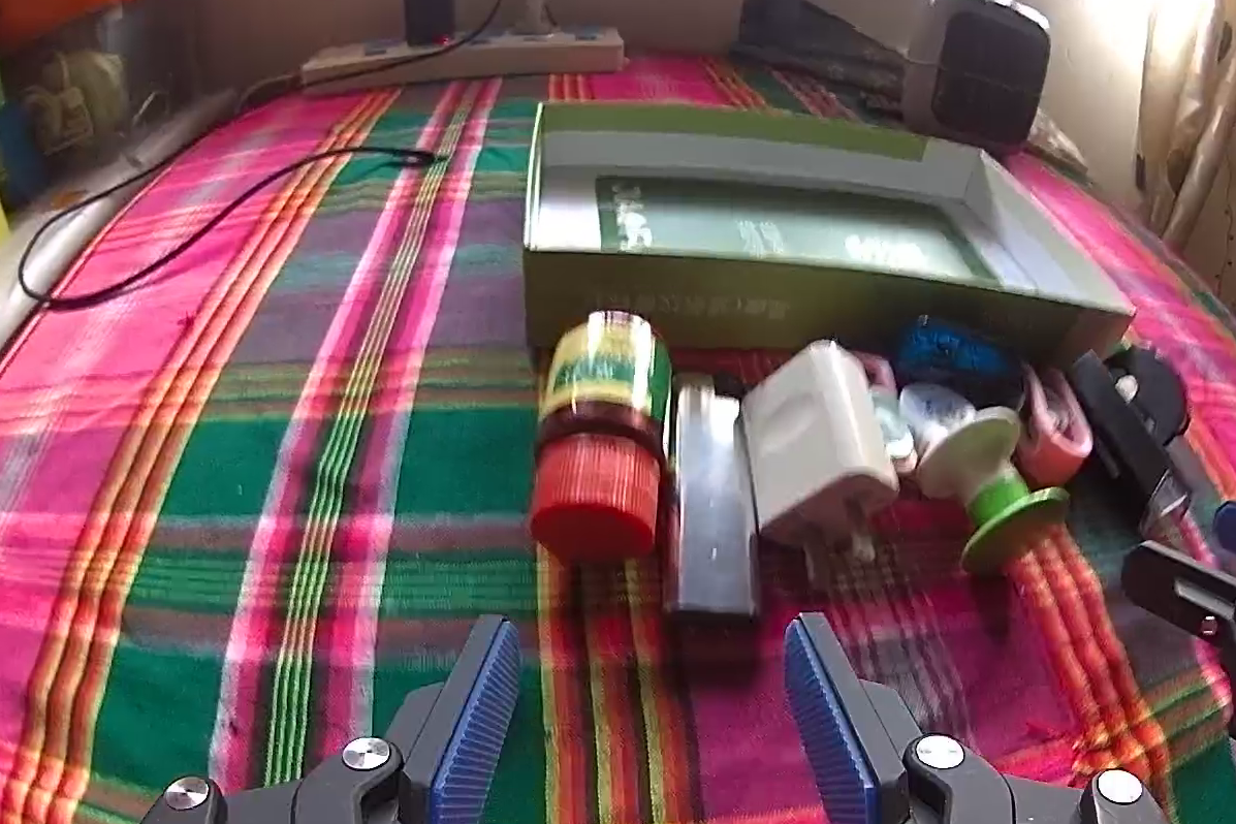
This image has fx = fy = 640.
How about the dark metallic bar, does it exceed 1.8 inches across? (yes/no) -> No.
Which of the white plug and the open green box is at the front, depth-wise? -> The white plug.
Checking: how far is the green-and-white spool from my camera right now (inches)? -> 5.8 inches.
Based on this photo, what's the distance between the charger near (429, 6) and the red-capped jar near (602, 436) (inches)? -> 17.6 inches.
